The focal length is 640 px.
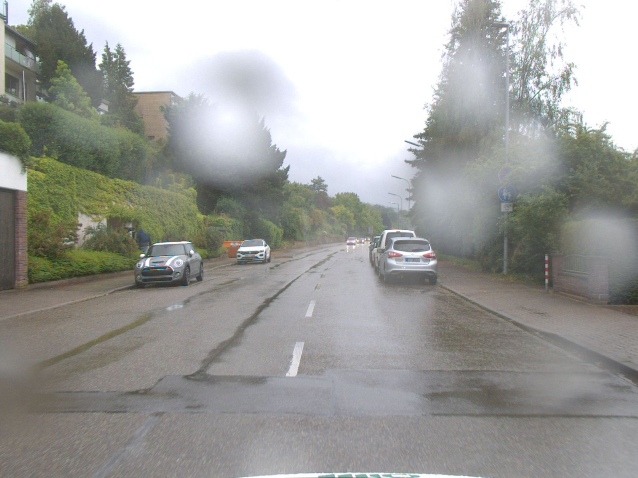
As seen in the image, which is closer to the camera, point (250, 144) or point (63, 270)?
point (63, 270)

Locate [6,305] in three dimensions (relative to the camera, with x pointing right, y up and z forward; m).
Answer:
(-7.33, -1.48, 15.34)

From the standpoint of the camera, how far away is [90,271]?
23.6 meters

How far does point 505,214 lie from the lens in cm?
2068

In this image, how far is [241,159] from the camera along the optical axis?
61931mm

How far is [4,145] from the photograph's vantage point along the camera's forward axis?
18.2 meters

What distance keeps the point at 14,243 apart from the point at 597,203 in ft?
57.9

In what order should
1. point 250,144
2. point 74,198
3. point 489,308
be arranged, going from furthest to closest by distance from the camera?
point 250,144 > point 74,198 > point 489,308

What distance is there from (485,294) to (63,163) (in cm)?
1744

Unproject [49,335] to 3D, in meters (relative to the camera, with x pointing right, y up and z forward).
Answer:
(-4.27, -1.47, 10.32)

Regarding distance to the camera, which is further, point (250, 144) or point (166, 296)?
point (250, 144)

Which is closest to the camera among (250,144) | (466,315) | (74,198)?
(466,315)

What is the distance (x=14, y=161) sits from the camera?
18.5 m

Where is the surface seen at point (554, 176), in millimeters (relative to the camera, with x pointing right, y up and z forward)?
(7689, 1937, 20778)

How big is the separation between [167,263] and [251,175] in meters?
41.3

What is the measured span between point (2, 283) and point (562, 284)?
49.9 feet

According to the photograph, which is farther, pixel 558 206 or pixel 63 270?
pixel 63 270

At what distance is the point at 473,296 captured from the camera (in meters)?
16.5

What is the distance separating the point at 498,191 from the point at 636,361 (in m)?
15.6

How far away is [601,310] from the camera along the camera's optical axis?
12771mm

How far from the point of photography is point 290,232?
236 feet

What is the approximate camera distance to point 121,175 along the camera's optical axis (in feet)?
106

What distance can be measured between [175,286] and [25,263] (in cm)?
441
